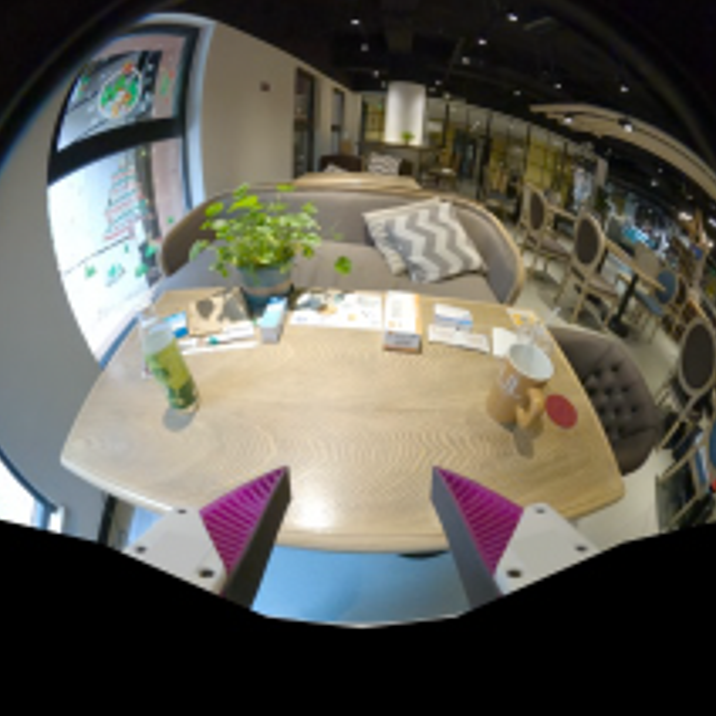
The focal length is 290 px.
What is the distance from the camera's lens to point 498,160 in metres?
4.65

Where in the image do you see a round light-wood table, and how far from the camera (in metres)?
(356, 423), 0.477 metres

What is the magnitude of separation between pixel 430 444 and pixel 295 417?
0.23 m

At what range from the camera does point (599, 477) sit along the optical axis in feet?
1.24

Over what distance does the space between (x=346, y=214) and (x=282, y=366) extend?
4.054 ft

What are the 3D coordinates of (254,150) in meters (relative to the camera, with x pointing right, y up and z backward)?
(-0.938, 1.872, -2.038)

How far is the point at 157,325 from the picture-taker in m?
0.35

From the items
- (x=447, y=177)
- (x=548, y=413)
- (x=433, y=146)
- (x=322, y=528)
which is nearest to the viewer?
(x=322, y=528)

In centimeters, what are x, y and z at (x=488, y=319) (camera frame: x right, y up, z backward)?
(34.8, 10.5, -73.3)

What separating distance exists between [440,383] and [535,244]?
290.6cm

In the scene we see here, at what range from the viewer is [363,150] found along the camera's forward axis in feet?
12.72

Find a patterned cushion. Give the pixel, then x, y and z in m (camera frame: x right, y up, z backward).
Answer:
[427,238], at (0.328, 0.573, -1.301)

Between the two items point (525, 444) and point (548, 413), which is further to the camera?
point (548, 413)

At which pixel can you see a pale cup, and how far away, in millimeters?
[525, 413], 419 millimeters

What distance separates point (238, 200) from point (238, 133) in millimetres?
1942

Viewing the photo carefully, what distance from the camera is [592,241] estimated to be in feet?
5.46

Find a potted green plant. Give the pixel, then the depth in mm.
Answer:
[265,234], 565 mm

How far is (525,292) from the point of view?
2.52 meters

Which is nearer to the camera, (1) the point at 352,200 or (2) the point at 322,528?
(2) the point at 322,528

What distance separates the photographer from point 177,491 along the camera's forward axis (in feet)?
1.16

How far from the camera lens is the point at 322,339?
2.073 ft
